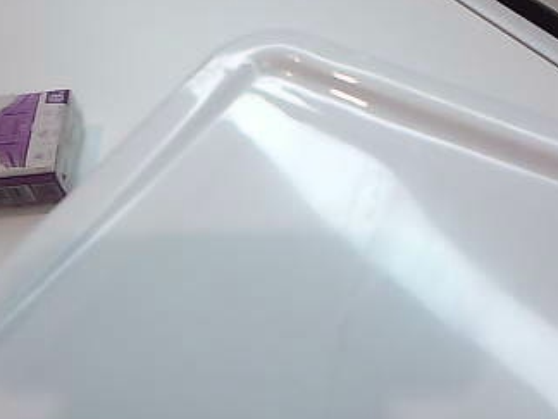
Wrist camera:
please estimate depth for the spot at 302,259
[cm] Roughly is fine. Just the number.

30

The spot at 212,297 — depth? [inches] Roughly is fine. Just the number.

11

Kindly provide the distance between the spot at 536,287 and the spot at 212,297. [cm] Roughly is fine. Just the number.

12

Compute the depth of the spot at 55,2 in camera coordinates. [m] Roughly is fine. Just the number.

0.46

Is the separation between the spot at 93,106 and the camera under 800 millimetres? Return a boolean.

True

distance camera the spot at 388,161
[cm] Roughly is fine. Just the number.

33

